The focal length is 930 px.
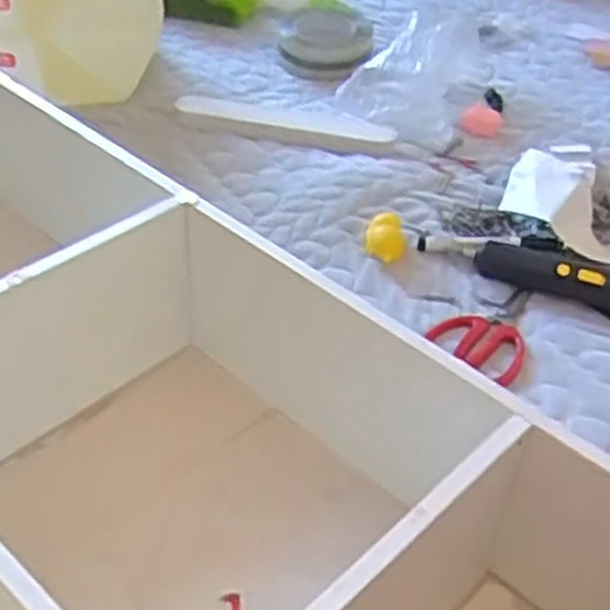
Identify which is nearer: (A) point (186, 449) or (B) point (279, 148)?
(A) point (186, 449)

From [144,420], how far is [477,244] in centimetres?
36.2

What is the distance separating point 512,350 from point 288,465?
22.7cm

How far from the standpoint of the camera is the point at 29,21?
1.00 metres

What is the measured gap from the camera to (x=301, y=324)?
741 mm

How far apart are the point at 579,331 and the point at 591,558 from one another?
11.38 inches

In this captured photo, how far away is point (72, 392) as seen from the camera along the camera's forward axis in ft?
2.44

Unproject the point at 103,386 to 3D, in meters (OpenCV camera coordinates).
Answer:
(-0.162, 0.065, 0.753)

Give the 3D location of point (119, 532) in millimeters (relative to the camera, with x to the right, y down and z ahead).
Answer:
(-127, 155, 647)

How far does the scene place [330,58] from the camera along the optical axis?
1.15 meters

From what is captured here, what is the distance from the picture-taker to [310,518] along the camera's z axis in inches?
25.88

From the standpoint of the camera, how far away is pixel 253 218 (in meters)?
0.92

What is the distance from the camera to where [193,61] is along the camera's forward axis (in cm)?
115.0

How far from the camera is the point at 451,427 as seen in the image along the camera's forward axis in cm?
69.5

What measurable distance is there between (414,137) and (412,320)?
29.4cm

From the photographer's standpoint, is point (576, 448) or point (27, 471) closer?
point (576, 448)

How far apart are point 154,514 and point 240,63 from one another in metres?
0.67

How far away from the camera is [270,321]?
746 mm

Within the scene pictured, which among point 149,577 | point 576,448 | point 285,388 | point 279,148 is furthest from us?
point 279,148

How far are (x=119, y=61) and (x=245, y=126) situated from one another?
0.16m

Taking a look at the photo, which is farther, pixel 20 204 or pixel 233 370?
pixel 20 204

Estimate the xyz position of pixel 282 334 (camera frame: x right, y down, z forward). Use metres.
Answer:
(-0.017, 0.023, 0.747)

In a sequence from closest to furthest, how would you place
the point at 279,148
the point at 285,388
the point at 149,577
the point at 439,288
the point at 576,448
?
the point at 576,448 → the point at 149,577 → the point at 285,388 → the point at 439,288 → the point at 279,148
